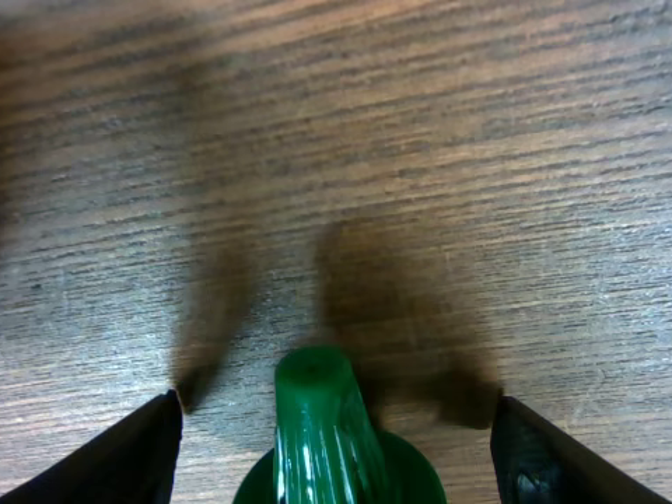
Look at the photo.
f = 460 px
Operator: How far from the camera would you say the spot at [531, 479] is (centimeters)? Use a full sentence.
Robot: The estimated depth of the spot at [531, 479] from the camera is 7.7 cm.
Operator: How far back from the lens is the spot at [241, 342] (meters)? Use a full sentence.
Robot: Along the camera's viewing axis, the spot at [241, 342] is 0.091 m out.
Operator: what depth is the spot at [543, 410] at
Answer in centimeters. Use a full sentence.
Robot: Relative to the camera, the spot at [543, 410] sits at a depth of 9.7 cm.
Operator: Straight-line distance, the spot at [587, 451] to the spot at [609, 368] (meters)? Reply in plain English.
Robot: Straight-line distance, the spot at [587, 451] to the spot at [609, 368]: 0.028 m.
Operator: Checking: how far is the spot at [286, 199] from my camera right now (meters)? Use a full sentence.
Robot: From where the picture was taken, the spot at [286, 199] is about 0.076 m away.
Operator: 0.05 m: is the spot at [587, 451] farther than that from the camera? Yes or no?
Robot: yes
